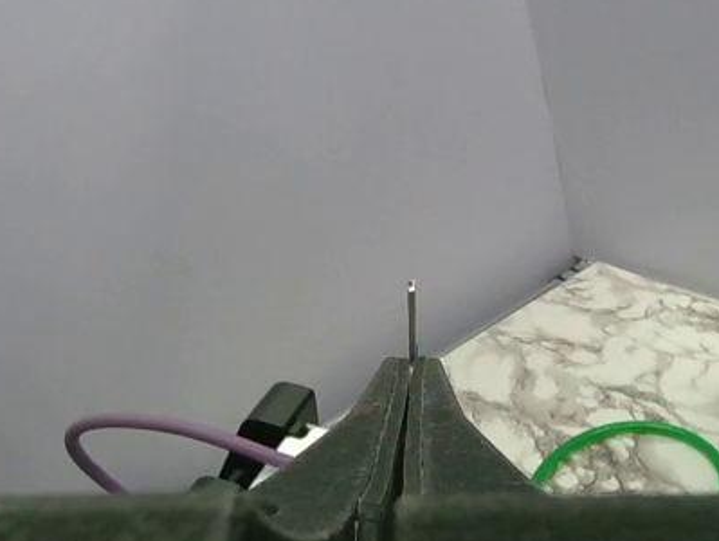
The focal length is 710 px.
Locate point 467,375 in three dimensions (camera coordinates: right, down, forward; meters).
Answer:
(0.141, 0.137, 0.911)

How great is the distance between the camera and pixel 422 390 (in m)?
0.12

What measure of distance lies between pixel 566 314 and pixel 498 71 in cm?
34.8

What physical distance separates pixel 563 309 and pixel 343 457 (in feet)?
3.05

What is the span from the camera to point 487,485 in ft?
0.26

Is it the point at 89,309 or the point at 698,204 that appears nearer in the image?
the point at 89,309

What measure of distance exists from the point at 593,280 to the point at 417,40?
1.405ft

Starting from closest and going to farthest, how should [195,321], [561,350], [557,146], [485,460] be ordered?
[485,460]
[195,321]
[561,350]
[557,146]

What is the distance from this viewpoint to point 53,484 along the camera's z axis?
0.81 metres

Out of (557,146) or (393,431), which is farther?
(557,146)

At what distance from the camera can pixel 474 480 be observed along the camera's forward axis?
0.08 m

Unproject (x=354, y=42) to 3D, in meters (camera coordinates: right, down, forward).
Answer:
(-0.005, -0.268, 0.841)

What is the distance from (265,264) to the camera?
862 mm

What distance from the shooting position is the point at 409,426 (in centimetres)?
10.3

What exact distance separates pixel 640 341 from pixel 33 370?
69.6cm

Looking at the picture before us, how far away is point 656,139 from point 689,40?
0.14 metres

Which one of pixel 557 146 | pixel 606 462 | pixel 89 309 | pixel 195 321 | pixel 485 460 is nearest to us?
pixel 485 460

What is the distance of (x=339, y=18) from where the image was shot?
0.82 meters

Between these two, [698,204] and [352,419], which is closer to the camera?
[352,419]

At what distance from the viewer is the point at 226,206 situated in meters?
0.82

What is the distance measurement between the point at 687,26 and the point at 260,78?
47.5 cm

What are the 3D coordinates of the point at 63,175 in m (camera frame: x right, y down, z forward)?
(-0.288, -0.093, 0.732)

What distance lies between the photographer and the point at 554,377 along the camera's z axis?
0.85 m
